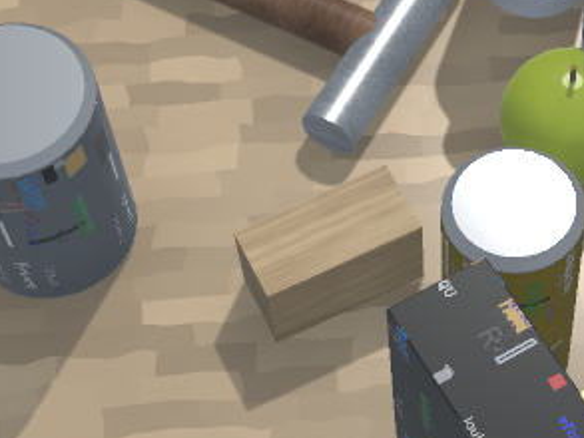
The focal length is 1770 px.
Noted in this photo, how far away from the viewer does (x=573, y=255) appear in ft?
2.091

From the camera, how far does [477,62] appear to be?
2.723 feet

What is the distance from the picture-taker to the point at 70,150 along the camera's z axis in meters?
0.699

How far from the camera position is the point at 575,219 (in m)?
0.632

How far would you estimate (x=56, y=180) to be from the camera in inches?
27.80

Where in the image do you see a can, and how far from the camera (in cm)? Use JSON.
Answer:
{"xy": [26, 158], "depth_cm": 69.2}

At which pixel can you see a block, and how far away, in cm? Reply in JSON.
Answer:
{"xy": [331, 253], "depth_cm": 73.5}

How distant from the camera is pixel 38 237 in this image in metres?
0.735
